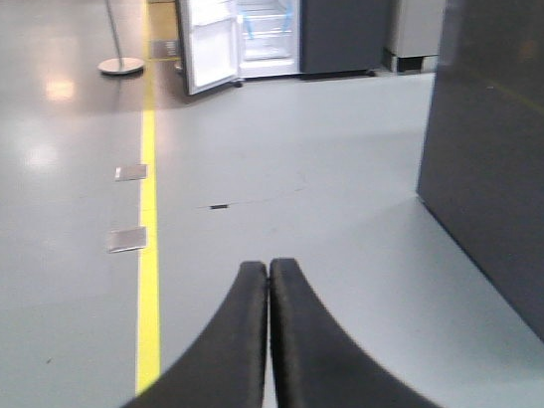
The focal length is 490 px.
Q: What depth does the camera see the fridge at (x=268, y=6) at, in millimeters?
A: Roughly 2989 millimeters from the viewpoint.
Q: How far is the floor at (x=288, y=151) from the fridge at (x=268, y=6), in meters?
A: ~1.371 meters
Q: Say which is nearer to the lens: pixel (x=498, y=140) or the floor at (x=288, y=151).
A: Should be pixel (x=498, y=140).
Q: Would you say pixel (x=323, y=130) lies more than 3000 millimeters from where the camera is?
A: No.
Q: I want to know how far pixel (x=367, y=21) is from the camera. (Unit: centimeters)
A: About 267.1 centimeters from the camera.
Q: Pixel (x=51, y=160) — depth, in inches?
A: It's roughly 79.7 inches from the lens.
